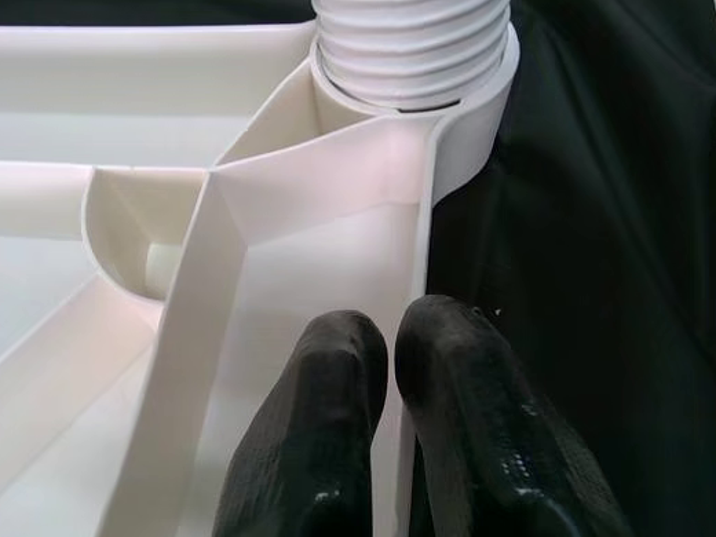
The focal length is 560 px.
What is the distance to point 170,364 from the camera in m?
0.145

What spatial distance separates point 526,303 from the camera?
15.5 cm

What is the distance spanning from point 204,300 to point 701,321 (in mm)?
133

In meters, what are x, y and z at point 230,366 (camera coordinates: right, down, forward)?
(-0.036, 0.028, 0.156)

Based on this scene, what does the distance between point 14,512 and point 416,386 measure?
123mm

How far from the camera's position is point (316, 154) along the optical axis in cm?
16.1

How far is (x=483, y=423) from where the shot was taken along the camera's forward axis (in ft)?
0.202

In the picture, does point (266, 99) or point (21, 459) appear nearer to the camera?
point (21, 459)

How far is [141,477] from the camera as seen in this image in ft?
0.411

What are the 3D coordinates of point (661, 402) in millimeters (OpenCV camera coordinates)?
(72, 32, 134)

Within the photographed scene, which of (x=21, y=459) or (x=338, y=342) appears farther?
(x=21, y=459)

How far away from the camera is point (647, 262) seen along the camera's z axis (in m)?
0.156

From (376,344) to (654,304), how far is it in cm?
9.8

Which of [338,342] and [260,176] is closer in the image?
[338,342]

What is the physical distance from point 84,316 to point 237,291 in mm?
44

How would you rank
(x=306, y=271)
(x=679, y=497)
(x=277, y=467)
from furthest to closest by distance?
(x=306, y=271) > (x=679, y=497) > (x=277, y=467)

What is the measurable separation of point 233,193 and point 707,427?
138 millimetres

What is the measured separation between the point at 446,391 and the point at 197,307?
0.099 metres

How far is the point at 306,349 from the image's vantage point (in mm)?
79

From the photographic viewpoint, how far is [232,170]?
6.40 inches

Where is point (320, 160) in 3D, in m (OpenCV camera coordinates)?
(-0.011, -0.031, 0.161)

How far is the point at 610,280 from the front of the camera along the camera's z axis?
153 millimetres

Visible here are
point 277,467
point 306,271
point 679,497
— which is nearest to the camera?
point 277,467
